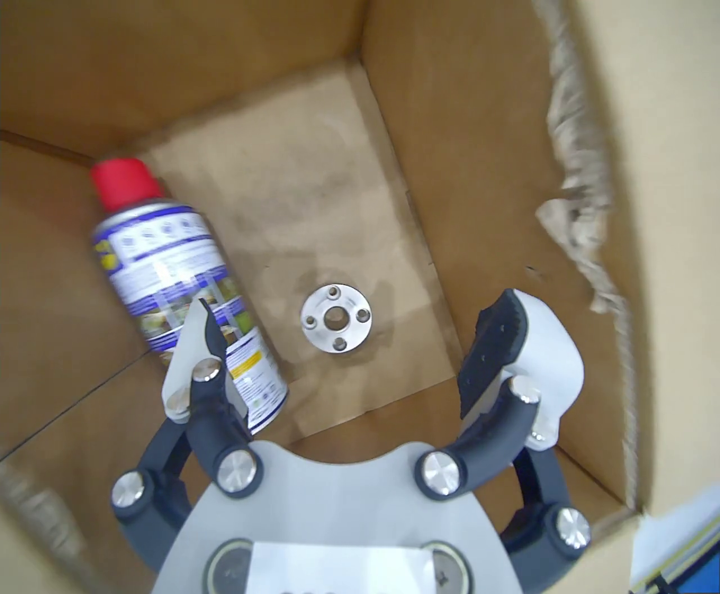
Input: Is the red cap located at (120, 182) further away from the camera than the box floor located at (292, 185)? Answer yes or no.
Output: No.
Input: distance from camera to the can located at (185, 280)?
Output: 15.8cm.
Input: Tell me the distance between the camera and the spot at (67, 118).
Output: 13.9cm.
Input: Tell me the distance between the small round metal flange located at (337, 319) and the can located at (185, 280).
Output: 11.1cm.
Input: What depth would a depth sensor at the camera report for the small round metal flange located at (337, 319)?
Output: 21.9cm.
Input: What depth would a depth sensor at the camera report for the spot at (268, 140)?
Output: 20.2cm.
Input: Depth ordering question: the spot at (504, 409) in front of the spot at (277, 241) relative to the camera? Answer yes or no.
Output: Yes.
